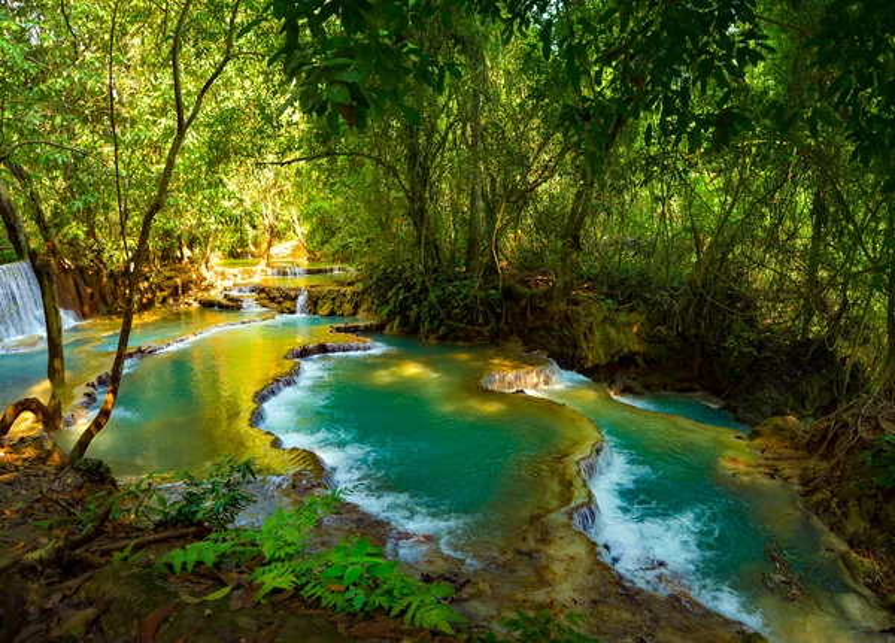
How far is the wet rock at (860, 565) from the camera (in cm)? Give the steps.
Opposite edges: (844, 551), (870, 583)
Real span ≈ 36.2 cm
Span in pixels = √((870 − 844)² + (583 − 551)²) = 41 px
Focal length ≈ 540 px
Depth = focal length × real span ÷ span in pixels = 540 × 36.2 ÷ 41 = 476.8 cm
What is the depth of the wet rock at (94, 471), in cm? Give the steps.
Opposite edges: (72, 465), (115, 483)
Real span ≈ 38.8 cm
Span in pixels = √((115 − 72)² + (483 − 465)²) = 47 px
Depth = focal length × real span ÷ span in pixels = 540 × 38.8 ÷ 47 = 445.8 cm
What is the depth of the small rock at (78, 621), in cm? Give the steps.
Opposite edges: (53, 638), (98, 608)
Real span ≈ 20.8 cm
Span in pixels = √((98 − 53)² + (638 − 608)²) = 54 px
Depth = focal length × real span ÷ span in pixels = 540 × 20.8 ÷ 54 = 208.0 cm
